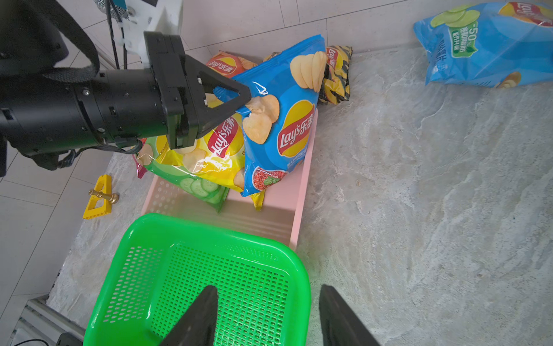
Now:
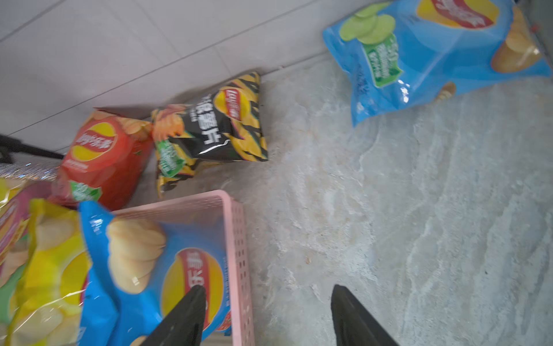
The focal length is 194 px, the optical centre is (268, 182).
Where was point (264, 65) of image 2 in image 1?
[356, 46]
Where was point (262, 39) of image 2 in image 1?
[364, 19]
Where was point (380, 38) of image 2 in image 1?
[465, 23]
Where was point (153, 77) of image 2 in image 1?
[273, 33]
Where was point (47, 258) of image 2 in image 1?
hidden
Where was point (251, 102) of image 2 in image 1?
[344, 61]
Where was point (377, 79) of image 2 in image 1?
[455, 51]
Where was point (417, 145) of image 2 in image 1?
[474, 118]
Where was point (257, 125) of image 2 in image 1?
[345, 77]
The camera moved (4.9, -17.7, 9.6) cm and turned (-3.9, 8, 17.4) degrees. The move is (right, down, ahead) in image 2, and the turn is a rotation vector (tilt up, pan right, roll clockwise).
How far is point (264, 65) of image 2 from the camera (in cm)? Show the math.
In image 1: (356, 46)
Lens distortion: small, but non-square pixels can throw off triangulation
Depth ~ 36.0 cm
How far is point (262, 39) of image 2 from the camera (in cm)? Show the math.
In image 1: (364, 19)
Lens distortion: small, but non-square pixels can throw off triangulation
Depth ~ 31.4 cm
